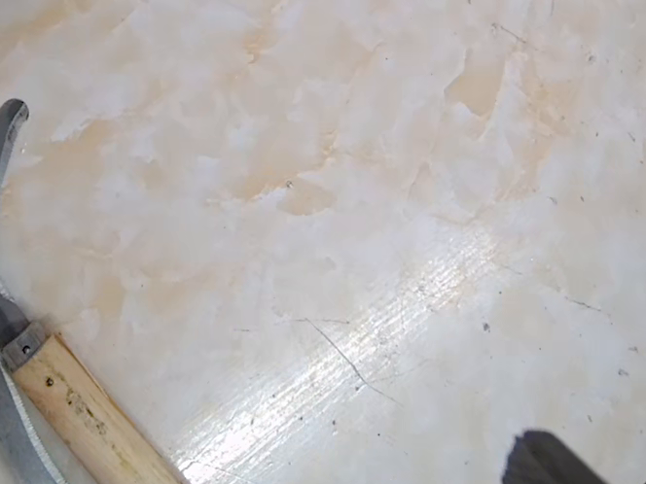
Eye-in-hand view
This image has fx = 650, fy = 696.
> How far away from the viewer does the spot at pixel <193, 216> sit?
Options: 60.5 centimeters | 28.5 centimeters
28.5 centimeters
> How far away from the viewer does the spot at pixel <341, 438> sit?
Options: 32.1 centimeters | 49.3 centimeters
32.1 centimeters
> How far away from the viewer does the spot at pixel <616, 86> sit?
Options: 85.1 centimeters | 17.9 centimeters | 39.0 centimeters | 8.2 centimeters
39.0 centimeters
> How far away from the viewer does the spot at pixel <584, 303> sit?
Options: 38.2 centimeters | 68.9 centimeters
38.2 centimeters
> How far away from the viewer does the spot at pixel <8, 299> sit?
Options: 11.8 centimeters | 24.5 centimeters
24.5 centimeters
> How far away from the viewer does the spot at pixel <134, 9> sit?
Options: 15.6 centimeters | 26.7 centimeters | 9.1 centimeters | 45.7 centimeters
26.7 centimeters
